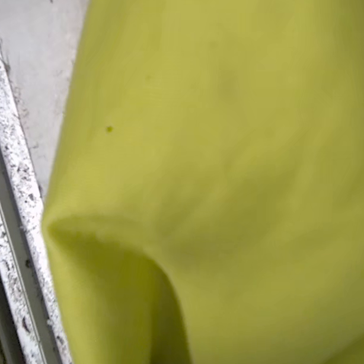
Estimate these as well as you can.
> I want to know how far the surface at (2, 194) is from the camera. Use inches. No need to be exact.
6 in
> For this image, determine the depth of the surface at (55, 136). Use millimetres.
130 mm
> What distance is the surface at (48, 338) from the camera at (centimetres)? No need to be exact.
16 cm
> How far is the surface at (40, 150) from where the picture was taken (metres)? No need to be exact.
0.13 m
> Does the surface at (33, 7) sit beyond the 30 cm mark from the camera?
nope
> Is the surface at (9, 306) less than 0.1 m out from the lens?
nope
